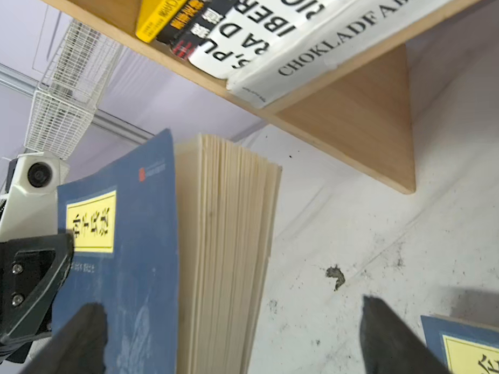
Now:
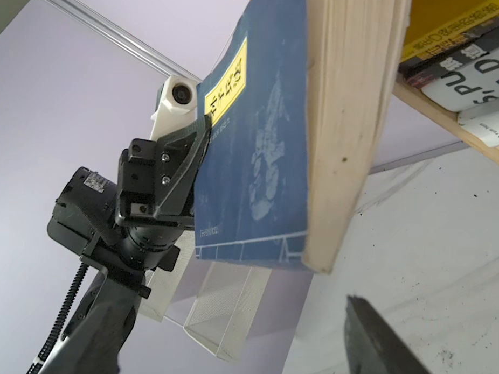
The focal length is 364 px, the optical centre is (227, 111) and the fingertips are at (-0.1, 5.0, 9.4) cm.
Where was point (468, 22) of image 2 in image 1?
out of view
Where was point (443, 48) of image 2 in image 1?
[189, 15]
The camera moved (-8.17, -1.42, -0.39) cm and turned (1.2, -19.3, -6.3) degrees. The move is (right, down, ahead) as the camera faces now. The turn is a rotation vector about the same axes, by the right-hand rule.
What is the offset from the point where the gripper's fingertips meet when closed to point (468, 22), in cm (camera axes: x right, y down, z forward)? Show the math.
Match in image 1: out of view, so can't triangulate
Estimated depth ≈ 20.7 cm
Right of the camera ≈ 13.8 cm
Down from the camera ≈ -4.7 cm
Offset = (right, down, depth) - fingertips = (13.8, -4.7, 20.7) - (-0.1, 5.0, 9.4) = (13.9, -9.7, 11.3) cm
Is that point where the fingertips would close? no
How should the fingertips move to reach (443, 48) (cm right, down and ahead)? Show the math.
Match in image 1: (189, 15)
Lens distortion: small
Without the rotation = (189, 15) rotated by (-1.2, 19.3, 6.3) degrees = (324, 24)
Parallax in x = 324 - 443 = -119 px
Pixels from centre = 324 - 227 = 97 px
Depth = (focal length * move right - pixels from centre * move ahead) / parallax = (364 * (-8.17) - 97 * (-0.39)) / (-119) = (-2973.88 - (-37.83)) / (-119) = -2936.05 / (-119) = 24.7 cm
Right of the camera ≈ 14.8 cm
Down from the camera ≈ -4.0 cm
Offset = (right, down, depth) - fingertips = (14.8, -4.0, 24.7) - (-0.1, 5.0, 9.4) = (14.9, -9.0, 15.3) cm
Is that point where the fingertips would close? no
